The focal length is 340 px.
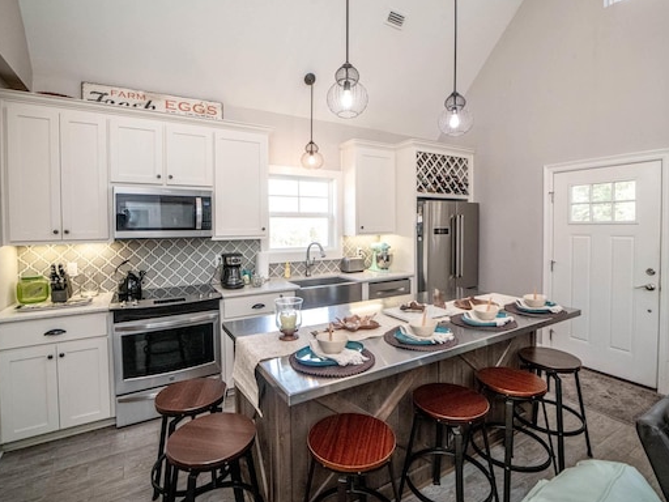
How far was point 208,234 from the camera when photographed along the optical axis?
3.24m

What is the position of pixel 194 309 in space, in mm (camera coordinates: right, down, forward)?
(-1195, 491, 2950)

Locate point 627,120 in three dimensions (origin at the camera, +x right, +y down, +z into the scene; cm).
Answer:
(284, -126, 326)

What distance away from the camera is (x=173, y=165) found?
3104 millimetres

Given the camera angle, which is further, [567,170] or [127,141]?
[567,170]

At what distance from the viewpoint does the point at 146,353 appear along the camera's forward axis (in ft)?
9.13

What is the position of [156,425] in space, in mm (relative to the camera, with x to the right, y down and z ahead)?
(-1423, 1388, 2789)

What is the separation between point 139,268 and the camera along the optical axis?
3.30 m

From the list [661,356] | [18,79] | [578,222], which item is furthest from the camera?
[578,222]

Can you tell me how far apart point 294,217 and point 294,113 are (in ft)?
4.12

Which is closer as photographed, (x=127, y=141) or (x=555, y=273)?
(x=127, y=141)

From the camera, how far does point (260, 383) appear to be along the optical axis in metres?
1.62

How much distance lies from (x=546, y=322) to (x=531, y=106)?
121 inches

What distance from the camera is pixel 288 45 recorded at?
11.5ft

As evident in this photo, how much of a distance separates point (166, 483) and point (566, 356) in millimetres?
2515

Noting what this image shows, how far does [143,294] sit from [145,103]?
1825mm

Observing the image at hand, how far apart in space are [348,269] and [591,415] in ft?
8.84

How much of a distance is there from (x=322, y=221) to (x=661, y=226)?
3.45 metres

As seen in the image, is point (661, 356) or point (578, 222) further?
point (578, 222)

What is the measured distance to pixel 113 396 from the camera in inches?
107

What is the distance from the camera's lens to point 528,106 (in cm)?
406

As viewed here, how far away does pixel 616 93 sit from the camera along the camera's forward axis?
10.9 ft

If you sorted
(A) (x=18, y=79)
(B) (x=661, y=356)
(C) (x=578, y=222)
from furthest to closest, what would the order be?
(C) (x=578, y=222), (B) (x=661, y=356), (A) (x=18, y=79)
